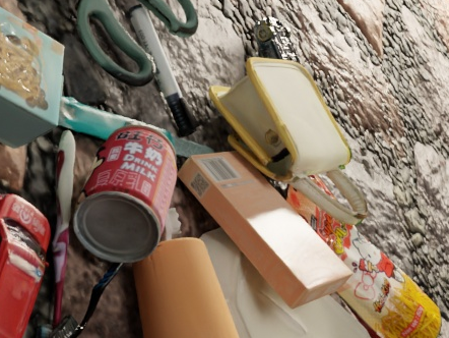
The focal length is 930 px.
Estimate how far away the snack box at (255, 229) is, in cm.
81.6
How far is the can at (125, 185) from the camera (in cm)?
70.9
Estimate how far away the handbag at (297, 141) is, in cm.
91.0
